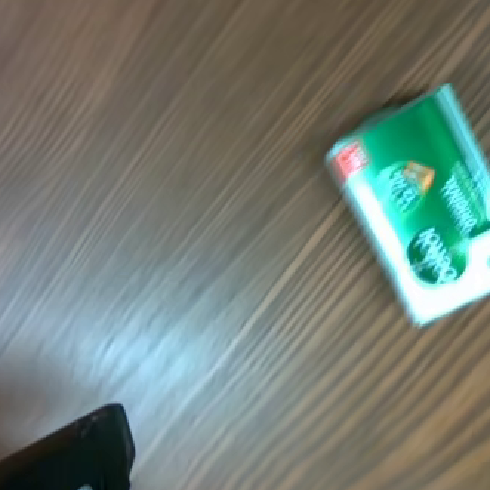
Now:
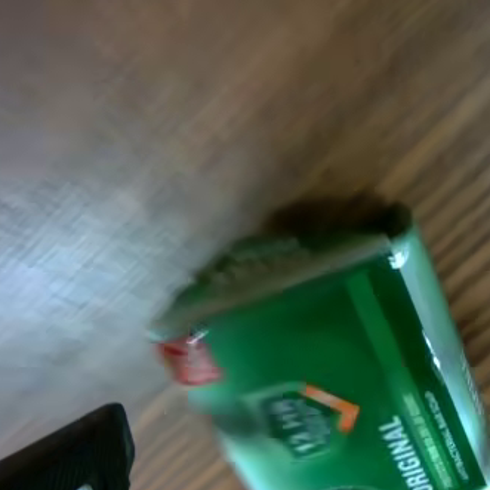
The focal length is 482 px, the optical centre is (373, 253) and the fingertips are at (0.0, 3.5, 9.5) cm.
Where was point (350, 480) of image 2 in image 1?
[432, 219]
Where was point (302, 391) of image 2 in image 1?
[407, 164]
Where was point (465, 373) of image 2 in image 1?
[485, 161]
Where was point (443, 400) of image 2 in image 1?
[474, 166]
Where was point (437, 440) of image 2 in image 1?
[473, 189]
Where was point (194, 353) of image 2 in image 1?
[352, 155]
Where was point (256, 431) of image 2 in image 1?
[383, 195]
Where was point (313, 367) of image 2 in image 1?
[411, 151]
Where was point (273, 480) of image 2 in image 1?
[394, 226]
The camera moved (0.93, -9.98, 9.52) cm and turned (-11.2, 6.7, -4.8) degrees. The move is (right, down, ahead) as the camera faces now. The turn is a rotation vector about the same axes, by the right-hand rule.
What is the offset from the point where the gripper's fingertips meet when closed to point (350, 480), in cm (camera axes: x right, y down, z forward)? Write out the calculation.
In image 1: (432, 219)
Lens distortion: small
With the camera's turn undone = (432, 219) rotated by (11.2, -6.7, 4.8) degrees = (383, 125)
Shift in y = 125 − 480 = -355 px
Pixels from centre = 125 − 253 = -128 px
Depth = (focal length × move down − pixels from centre × move ahead) / shift = (482 × (-9.98) − (-128) × 9.52) / (-355) = (-4810.36 − (-1218.56)) / (-355) = -3591.8 / (-355) = 10.1 cm
Right of the camera = (x − centre x) × depth / focal length = (350 − 373) × 10.1 / 482 = -0.5 cm
Down from the camera = (y − centre y) × depth / focal length = (480 − 253) × 10.1 / 482 = 4.8 cm
From the fingertips = (right, down, depth) − fingertips = (-0.5, 4.8, 10.1) − (0.0, 3.5, 9.5) = (-0.5, 1.3, 0.6) cm
Is that point where the fingertips would close? maybe
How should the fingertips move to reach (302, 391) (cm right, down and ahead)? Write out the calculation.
In image 1: (407, 164)
Lens distortion: small
With the camera's turn undone = (407, 164) rotated by (11.2, -6.7, 4.8) degrees = (363, 63)
Shift in y = 63 − 391 = -328 px
Pixels from centre = 63 − 253 = -190 px
Depth = (focal length × move down − pixels from centre × move ahead) / shift = (482 × (-9.98) − (-190) × 9.52) / (-328) = (-4810.36 − (-1808.8)) / (-328) = -3001.56 / (-328) = 9.2 cm
Right of the camera = (x − centre x) × depth / focal length = (302 − 373) × 9.2 / 482 = -1.4 cm
Down from the camera = (y − centre y) × depth / focal length = (391 − 253) × 9.2 / 482 = 2.6 cm
From the fingertips = (right, down, depth) − fingertips = (-1.4, 2.6, 9.2) − (0.0, 3.5, 9.5) = (-1.4, -0.9, -0.3) cm
Is that point where the fingertips would close? yes
